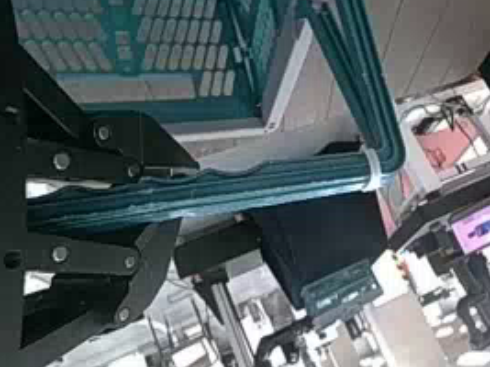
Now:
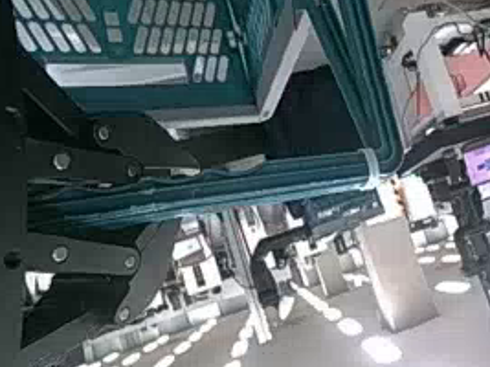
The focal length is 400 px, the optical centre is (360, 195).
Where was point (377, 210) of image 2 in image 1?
[376, 291]
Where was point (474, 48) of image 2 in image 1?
[445, 124]
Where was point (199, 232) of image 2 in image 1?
[202, 336]
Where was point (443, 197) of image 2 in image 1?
[439, 270]
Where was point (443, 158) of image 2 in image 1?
[431, 232]
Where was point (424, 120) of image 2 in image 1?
[408, 197]
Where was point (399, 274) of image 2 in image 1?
[417, 352]
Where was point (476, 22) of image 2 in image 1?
[442, 102]
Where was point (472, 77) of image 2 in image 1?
[451, 150]
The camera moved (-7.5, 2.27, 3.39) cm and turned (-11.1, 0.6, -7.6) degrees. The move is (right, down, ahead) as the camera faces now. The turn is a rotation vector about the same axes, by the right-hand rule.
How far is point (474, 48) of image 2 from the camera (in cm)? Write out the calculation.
Same point in image 1: (445, 124)
Lens distortion: small
Corrected for the turn = (445, 124) rotated by (11.1, -0.6, 7.6) degrees = (459, 53)
Shift in x = 459 − 474 = -15 px
Pixels from centre = 459 − 360 = 99 px
Depth = (focal length × move right − pixels from centre × move ahead) ÷ shift = (400 × (-7.5) − 99 × 3.39) ÷ (-15) = (-3000 − 335.61) ÷ (-15) = -3335.61 ÷ (-15) = 222.4 cm
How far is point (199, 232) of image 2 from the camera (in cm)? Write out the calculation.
Same point in image 1: (202, 336)
Lens distortion: small
Corrected for the turn = (202, 336) rotated by (11.1, -0.6, 7.6) degrees = (192, 233)
Shift in x = 192 − 199 = -7 px, too small to triangulate
Estimated depth ≈ 520.7 cm
